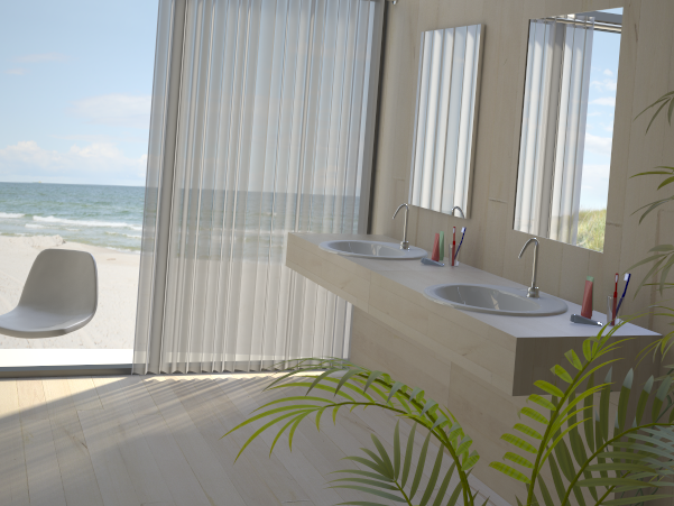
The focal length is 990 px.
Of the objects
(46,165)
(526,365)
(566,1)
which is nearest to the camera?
(526,365)

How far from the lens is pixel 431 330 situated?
3.52 m

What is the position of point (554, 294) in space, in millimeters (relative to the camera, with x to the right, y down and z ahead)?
(823, 158, 3741)

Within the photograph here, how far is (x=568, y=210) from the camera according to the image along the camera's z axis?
144 inches

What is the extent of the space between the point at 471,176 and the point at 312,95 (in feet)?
4.05

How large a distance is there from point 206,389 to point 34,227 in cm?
1059

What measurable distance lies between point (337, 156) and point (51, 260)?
153 centimetres

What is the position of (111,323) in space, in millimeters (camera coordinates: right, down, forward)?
(-3351, 1029, 15363)

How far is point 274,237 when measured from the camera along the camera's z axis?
17.4ft

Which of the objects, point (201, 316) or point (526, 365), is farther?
point (201, 316)

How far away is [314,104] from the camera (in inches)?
206

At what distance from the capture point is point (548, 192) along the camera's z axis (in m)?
3.79

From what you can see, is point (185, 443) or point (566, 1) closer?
point (566, 1)

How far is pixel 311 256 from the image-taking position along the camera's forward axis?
190 inches

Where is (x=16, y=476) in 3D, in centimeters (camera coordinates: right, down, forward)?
(-115, 80, 380)

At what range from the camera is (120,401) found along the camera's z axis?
4.79m

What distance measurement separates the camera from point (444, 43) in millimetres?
4637

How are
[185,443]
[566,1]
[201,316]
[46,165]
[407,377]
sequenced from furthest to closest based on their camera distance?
[46,165] → [201,316] → [407,377] → [185,443] → [566,1]

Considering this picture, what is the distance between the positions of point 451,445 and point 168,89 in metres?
3.69

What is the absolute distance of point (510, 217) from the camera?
406 cm

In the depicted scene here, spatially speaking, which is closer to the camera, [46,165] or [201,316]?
[201,316]

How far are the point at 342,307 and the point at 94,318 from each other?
34.5ft

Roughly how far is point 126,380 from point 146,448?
101 cm
